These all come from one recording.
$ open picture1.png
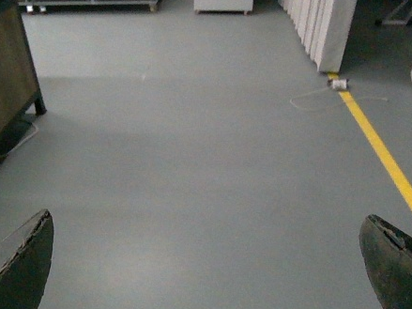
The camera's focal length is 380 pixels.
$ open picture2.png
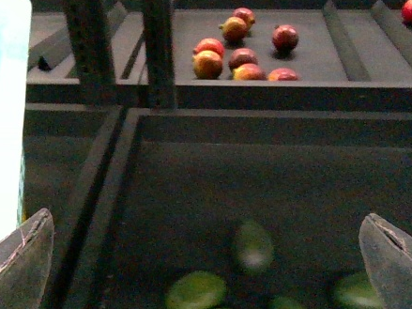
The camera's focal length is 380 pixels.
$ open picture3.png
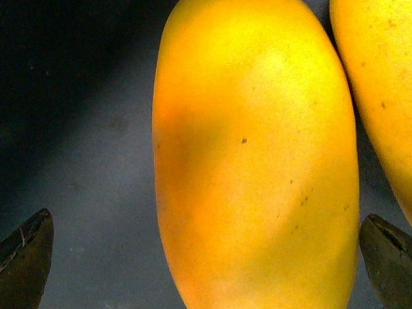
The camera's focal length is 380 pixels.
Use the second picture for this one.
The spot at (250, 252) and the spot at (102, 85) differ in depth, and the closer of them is the spot at (250, 252).
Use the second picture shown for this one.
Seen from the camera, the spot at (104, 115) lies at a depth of 0.67 m.
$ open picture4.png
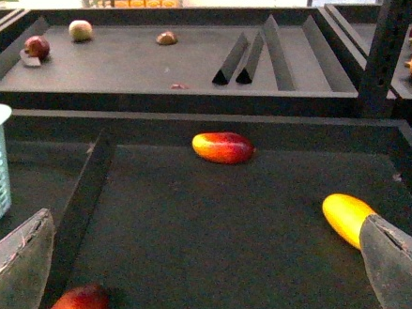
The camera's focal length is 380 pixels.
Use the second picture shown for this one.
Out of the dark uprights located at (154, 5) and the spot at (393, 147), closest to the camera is the dark uprights located at (154, 5).
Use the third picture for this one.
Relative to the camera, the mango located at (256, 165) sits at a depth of 0.09 m.
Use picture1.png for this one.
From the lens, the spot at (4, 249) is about 0.08 m away.
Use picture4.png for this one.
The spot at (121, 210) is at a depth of 0.67 m.
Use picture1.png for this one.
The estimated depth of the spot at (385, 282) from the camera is 0.09 m.
